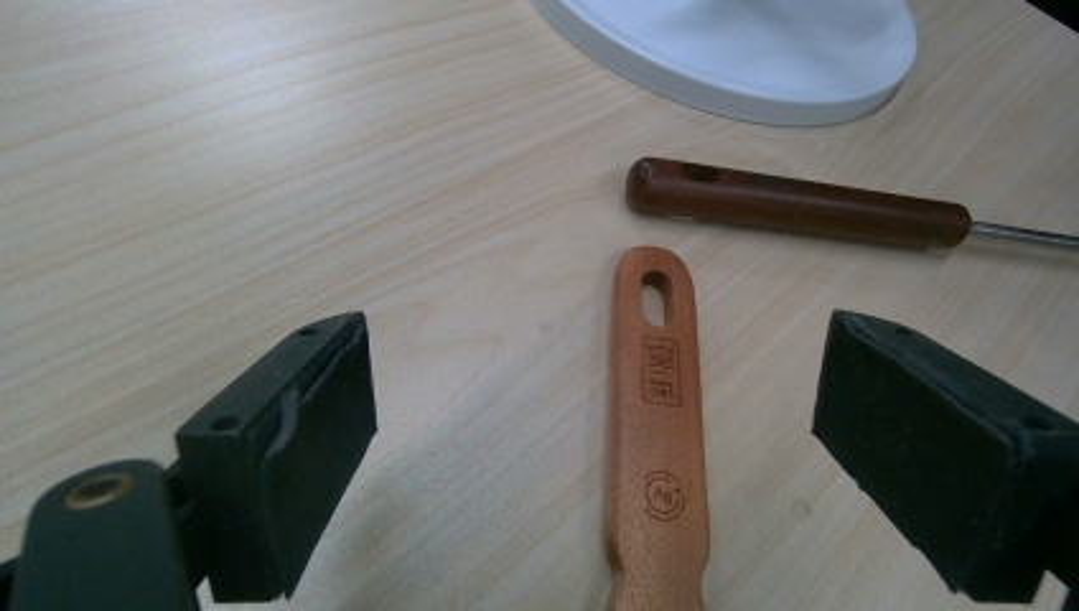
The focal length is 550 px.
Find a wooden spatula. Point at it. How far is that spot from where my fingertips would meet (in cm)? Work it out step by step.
Where the fingertips would meet: at (586, 342), depth ~ 11.4 cm
Wooden spatula: at (657, 431), depth ~ 14.4 cm
Forward = object depth - fingertip depth = 14.4 - 11.4 = 3.0 cm
Right of the fingertips ~ 2.1 cm
Down from the fingertips ~ 2.5 cm
Total distance = sqrt(forward**2 + right**2 + down**2) = sqrt(3.0**2 + 2.1**2 + 2.5**2) = 4.4 cm
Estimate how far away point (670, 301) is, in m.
0.169
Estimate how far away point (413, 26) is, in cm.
22.3
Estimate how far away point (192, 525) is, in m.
0.062
